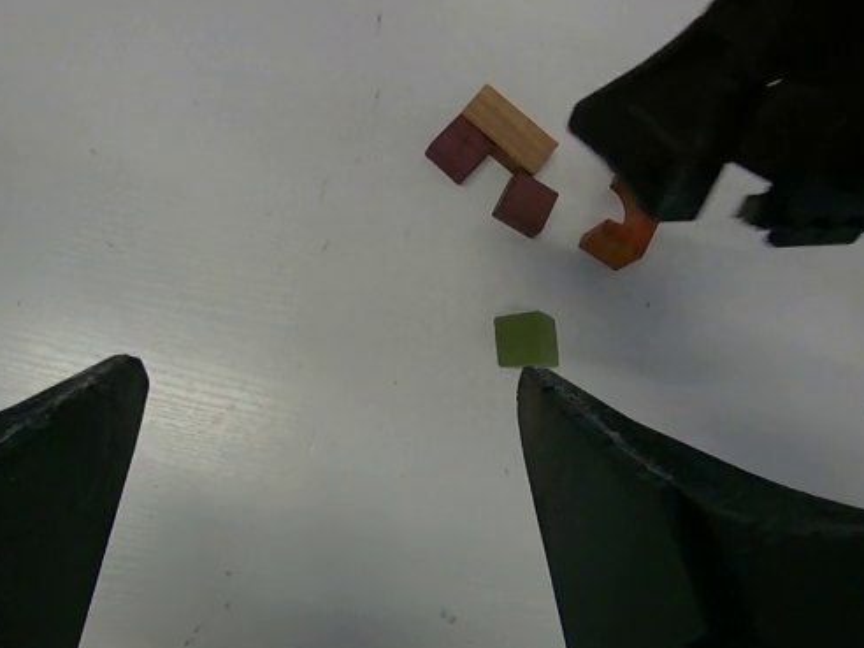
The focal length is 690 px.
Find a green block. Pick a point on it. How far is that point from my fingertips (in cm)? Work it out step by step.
Where the fingertips would meet: at (326, 379), depth ~ 14.9 cm
Green block: at (525, 339), depth ~ 39.5 cm
Ahead = object depth - fingertip depth = 39.5 - 14.9 = 24.6 cm
Right of the fingertips ~ 10.4 cm
Down from the fingertips ~ 0.5 cm
Total distance = sqrt(ahead**2 + right**2 + down**2) = sqrt(24.6**2 + 10.4**2 + 0.5**2) = 26.7 cm
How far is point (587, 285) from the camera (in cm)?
42.4
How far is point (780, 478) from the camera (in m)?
0.416
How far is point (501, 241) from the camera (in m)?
0.419
